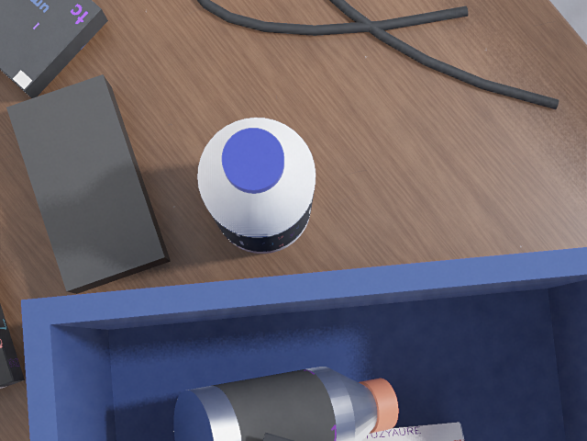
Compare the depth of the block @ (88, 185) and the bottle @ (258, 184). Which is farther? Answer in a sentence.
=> In this photo, of the block @ (88, 185) and the bottle @ (258, 184), the more distant one is the block.
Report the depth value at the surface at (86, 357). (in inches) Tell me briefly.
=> The scene depth at the surface at (86, 357) is 24.0 in.
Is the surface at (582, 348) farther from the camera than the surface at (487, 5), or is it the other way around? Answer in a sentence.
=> Out of the surface at (582, 348) and the surface at (487, 5), the one further from the camera is the surface at (487, 5).
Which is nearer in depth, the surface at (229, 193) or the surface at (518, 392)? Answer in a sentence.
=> In the comparison between the surface at (229, 193) and the surface at (518, 392), the closer to the camera is the surface at (229, 193).
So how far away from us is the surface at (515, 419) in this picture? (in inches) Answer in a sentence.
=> Seen from the camera, the surface at (515, 419) lies at a depth of 26.9 in.
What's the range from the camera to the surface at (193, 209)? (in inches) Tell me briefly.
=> The depth of the surface at (193, 209) is 27.6 in.
